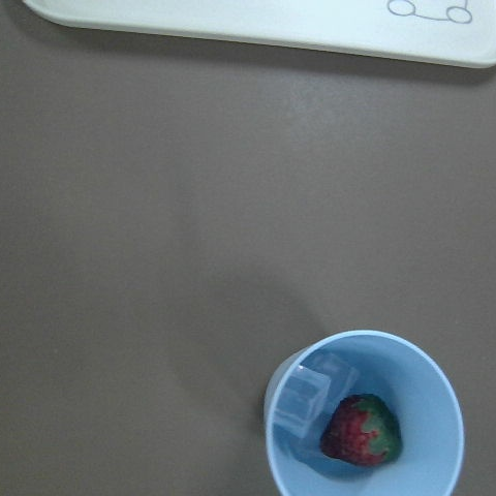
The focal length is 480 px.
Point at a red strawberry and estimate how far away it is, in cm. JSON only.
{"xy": [362, 430], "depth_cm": 22.4}
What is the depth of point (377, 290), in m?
0.28
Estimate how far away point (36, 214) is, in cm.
24.4
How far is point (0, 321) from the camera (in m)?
0.23
